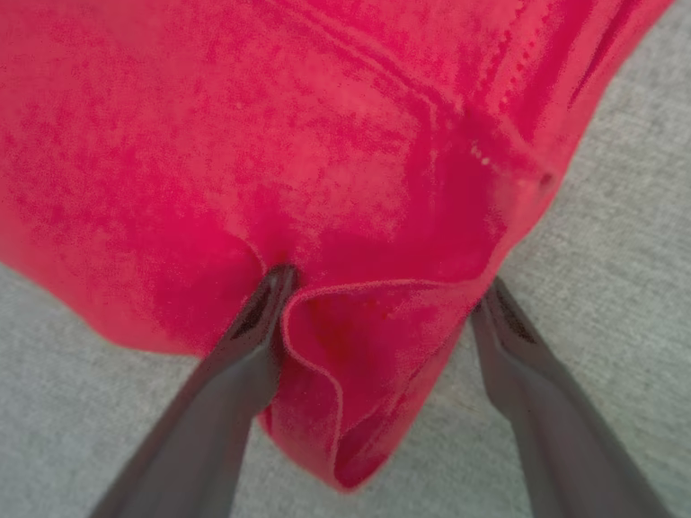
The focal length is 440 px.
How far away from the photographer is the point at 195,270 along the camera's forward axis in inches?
4.11

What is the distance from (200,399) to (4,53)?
0.10 m

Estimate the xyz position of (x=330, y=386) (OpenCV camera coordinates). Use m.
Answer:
(-0.003, 0.027, 0.097)

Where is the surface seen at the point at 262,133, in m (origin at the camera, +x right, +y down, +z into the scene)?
(-0.017, -0.026, 0.092)

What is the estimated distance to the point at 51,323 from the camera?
0.12 metres

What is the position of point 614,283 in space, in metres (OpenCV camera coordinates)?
(0.053, 0.005, 0.084)

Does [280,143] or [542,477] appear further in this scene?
[280,143]

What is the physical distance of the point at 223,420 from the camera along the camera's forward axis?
0.07 meters

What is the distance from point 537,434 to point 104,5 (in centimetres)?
12.0

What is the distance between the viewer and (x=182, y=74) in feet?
0.31

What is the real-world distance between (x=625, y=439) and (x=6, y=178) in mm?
154

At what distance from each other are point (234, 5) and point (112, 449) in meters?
0.12

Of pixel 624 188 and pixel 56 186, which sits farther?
pixel 56 186

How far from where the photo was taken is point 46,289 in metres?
0.12

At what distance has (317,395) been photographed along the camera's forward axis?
0.322 feet

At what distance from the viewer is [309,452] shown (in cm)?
10.4

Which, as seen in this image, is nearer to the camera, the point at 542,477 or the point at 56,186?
the point at 542,477

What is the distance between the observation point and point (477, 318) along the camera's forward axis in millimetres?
89

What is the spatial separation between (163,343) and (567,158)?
99 mm

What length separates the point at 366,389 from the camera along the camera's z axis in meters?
0.10

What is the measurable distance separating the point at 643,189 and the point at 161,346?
0.11 meters
